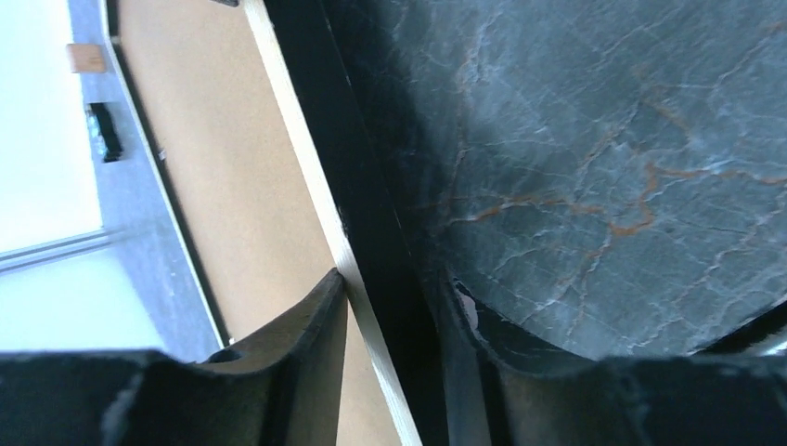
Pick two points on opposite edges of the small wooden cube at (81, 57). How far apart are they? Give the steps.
Physical span ≈ 3.5 cm
Endpoints: (70, 58), (102, 57)
Span in pixels = √((102 - 70)² + (58 - 57)²) = 32 px
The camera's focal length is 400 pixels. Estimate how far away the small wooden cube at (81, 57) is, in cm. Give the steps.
Distance from the camera = focal length × physical span / span in pixels = 400 × 3.5 / 32 = 43.8 cm
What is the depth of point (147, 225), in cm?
54.2
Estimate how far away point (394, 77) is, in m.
0.18
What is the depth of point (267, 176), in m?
0.25
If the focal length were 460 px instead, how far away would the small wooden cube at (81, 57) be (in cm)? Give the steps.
Distance from the camera = focal length × physical span / span in pixels = 460 × 3.5 / 32 = 50.3 cm
